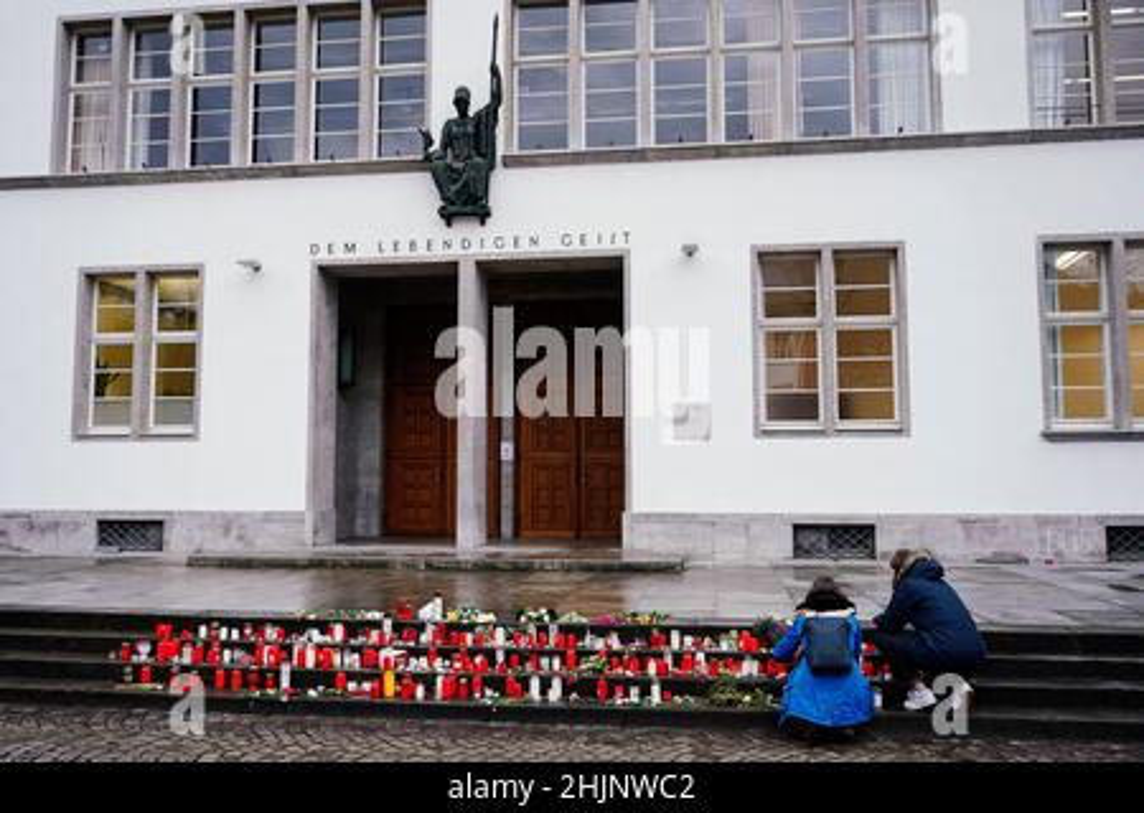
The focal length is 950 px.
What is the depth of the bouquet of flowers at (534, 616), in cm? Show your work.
Opposite edges: (515, 615), (558, 615)
Physical size ≈ 37.1 cm
Size in pixels = 558 - 515 = 43 px
Distance = focal length × physical size / size in pixels = 950 × 37.1 / 43 = 819.7 cm
